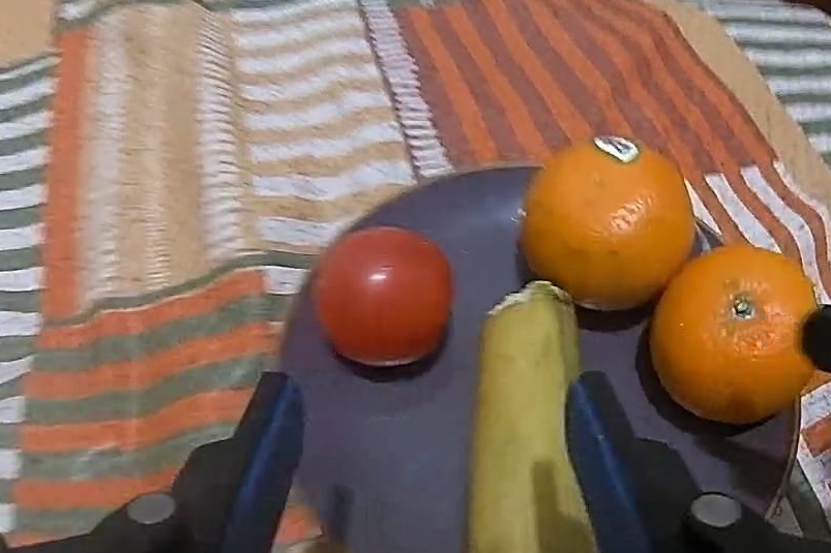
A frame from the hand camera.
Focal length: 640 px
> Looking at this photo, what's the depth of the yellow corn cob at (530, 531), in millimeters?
154 mm
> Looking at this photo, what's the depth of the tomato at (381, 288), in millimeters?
208 mm
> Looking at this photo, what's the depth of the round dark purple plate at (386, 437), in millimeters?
213 mm
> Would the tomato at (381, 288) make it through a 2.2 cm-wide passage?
No
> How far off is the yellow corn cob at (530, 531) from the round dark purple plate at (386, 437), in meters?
0.073 m
